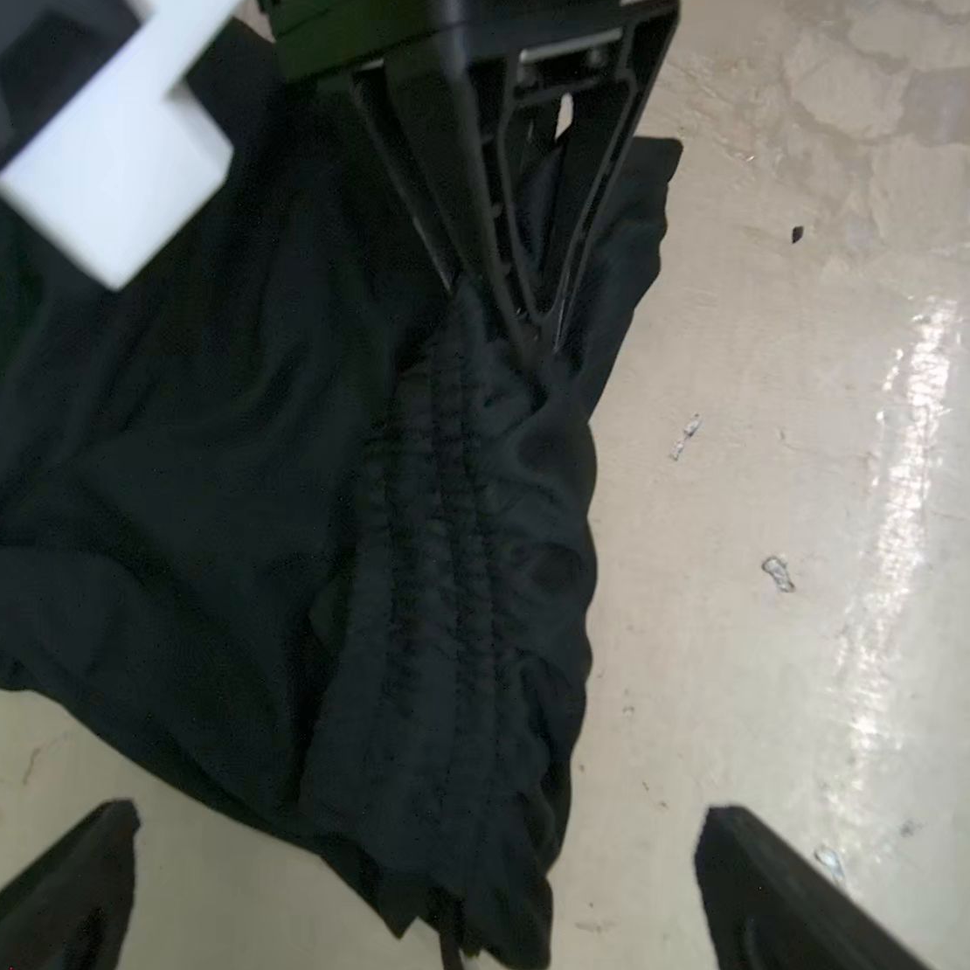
Right or left: which way to slide the gripper toward the black shorts @ 160,463?
A) right
B) left
Answer: B) left
How far to go forward till I'm level with the black shorts @ 160,463?
A) 9.1 centimeters
B) 2.9 centimeters
C) 16.3 centimeters
D) 5.1 centimeters
Answer: C) 16.3 centimeters
